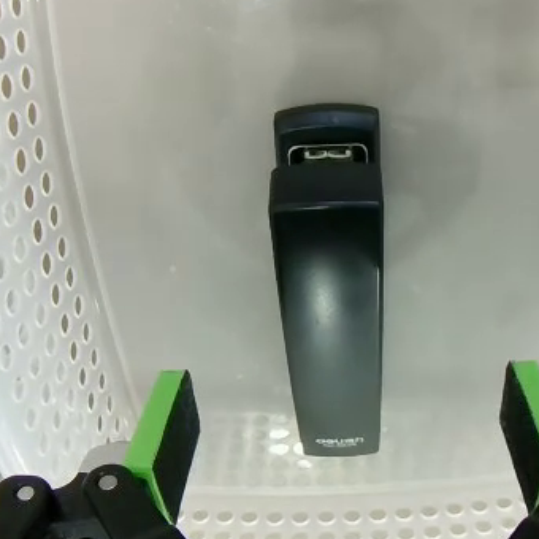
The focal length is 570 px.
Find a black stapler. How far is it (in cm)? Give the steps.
Position in the image: (328, 284)
Edge pixels: (276, 279), (382, 279)
Size in pixels = 382 - 276 = 106 px
Physical size ≈ 2.7 cm
Distance from the camera = focal length * physical size / size in pixels = 570 * 2.7 / 106 = 14.5 cm
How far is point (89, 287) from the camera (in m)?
0.198
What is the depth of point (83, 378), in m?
0.191
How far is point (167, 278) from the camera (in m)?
0.200
